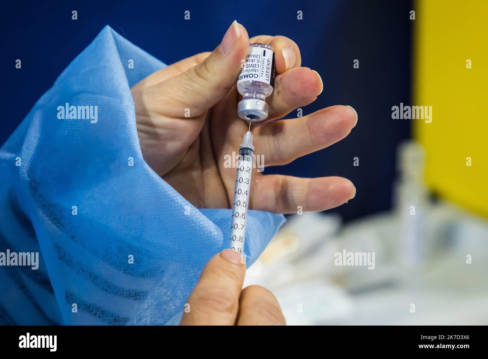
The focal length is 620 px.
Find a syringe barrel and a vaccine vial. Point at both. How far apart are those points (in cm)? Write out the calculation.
Syringe barrel: at (241, 196), depth ≈ 28.1 cm
Vaccine vial: at (255, 82), depth ≈ 28.4 cm
Difference across the image ≈ 5.3 cm
Depth difference = 28.4 - 28.1 = 0.3 cm
Straight-line distance = √(difference across the image² + depth difference²) = √(5.3² + 0.3²) = 5.3 cm
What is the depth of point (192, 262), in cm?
28.1
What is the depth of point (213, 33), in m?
0.386
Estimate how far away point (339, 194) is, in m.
0.317
